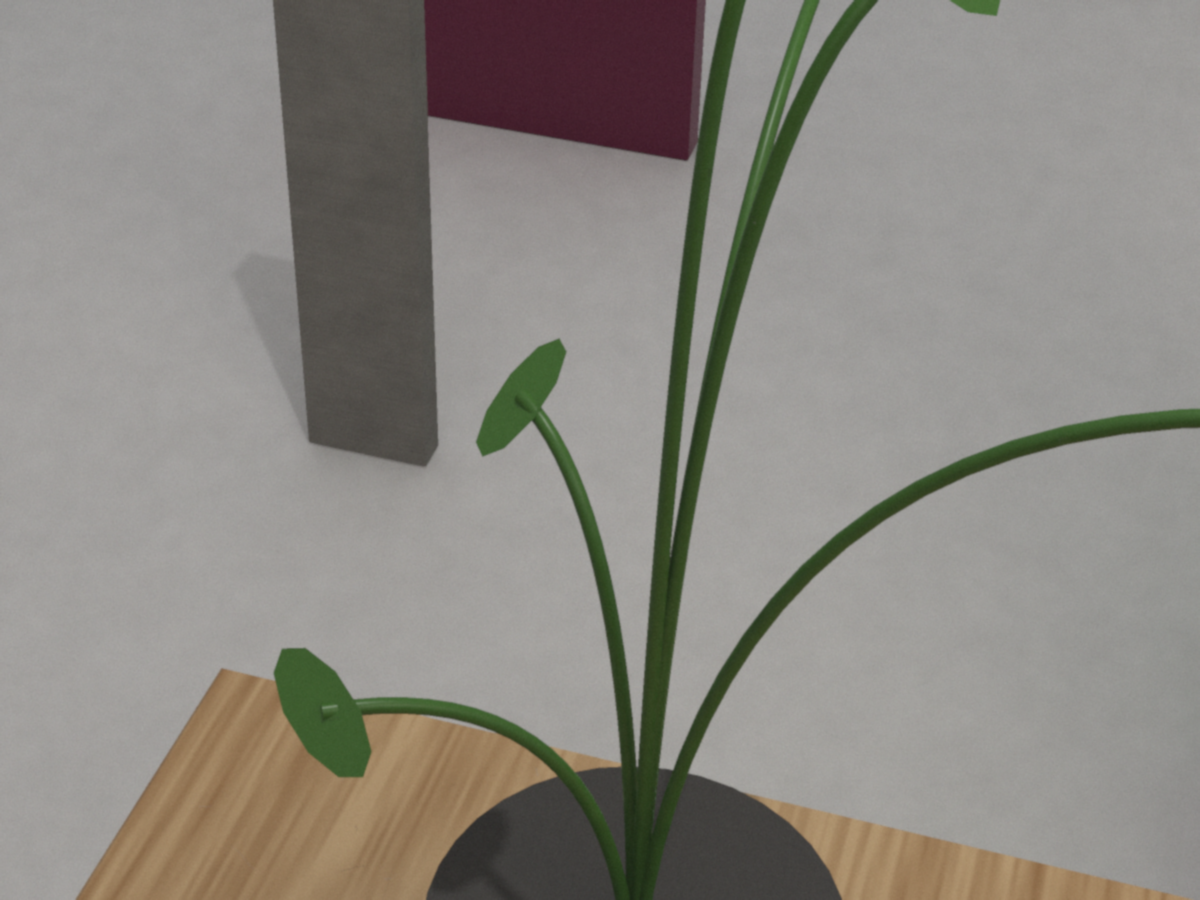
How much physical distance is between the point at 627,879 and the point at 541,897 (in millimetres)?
31

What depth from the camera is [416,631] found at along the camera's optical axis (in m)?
1.940

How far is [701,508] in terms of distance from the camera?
2087 millimetres

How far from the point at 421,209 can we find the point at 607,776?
1382 millimetres

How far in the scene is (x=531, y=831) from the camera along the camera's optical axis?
0.595m

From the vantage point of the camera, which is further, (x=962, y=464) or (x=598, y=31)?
(x=598, y=31)

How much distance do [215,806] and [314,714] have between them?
26.5 cm

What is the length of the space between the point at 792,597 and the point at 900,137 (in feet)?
7.416

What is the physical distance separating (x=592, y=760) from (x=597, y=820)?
0.732 feet

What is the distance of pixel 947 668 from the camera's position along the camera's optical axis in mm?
1918

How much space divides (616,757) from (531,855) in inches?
48.99

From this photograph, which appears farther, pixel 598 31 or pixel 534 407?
pixel 598 31

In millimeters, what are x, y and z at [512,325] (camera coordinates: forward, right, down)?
(2327, -98, -139)

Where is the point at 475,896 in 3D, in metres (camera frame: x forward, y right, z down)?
(0.576, -0.034, 0.123)

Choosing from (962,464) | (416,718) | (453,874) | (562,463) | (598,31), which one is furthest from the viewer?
(598,31)

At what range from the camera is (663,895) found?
1.895ft

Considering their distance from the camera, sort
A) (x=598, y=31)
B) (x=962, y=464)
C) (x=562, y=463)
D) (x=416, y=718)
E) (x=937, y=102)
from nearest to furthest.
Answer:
1. (x=962, y=464)
2. (x=562, y=463)
3. (x=416, y=718)
4. (x=598, y=31)
5. (x=937, y=102)

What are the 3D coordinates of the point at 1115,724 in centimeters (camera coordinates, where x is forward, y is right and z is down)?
(186.7, 46.1, 24.5)

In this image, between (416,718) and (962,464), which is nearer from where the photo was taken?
(962,464)

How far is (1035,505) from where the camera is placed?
2.103 meters

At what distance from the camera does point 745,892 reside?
0.579 m

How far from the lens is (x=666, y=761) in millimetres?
1820

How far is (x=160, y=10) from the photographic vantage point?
2897 millimetres
